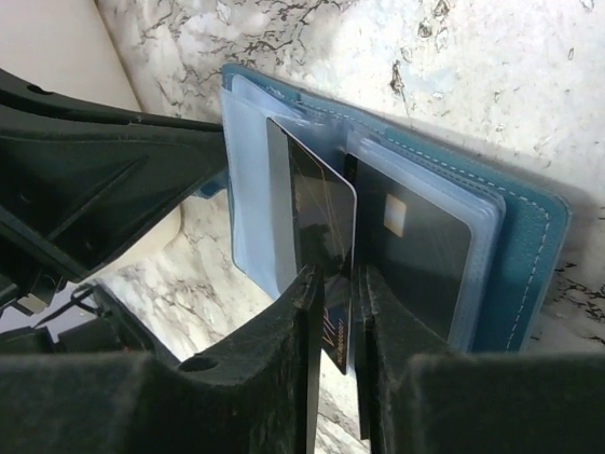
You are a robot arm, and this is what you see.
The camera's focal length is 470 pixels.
Compared with the jaws, is the flat teal-blue two-panel card holder at [533, 244] on the left or the right? Return JSON. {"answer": "right"}
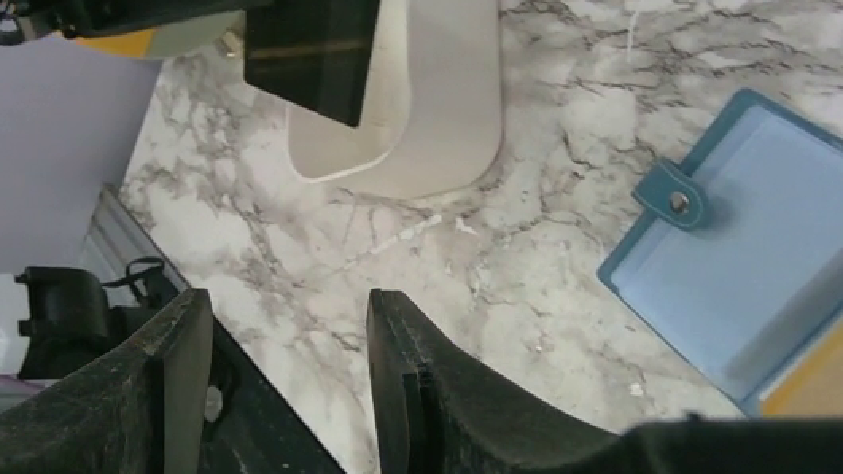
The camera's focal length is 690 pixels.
Compared with the jaws, is the holder at [781, 226] on the left or the right? Return JSON. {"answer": "right"}
